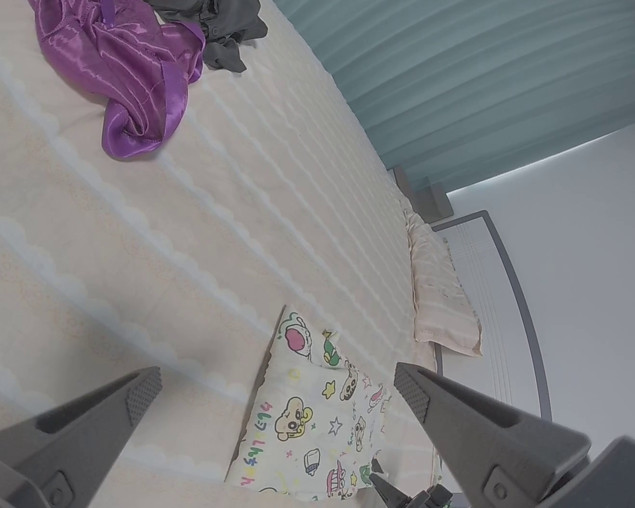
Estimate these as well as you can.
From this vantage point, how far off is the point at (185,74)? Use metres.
approx. 0.234 meters
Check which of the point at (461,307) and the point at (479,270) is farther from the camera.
the point at (479,270)
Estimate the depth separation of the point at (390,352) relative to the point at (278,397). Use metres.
approx. 0.364 meters
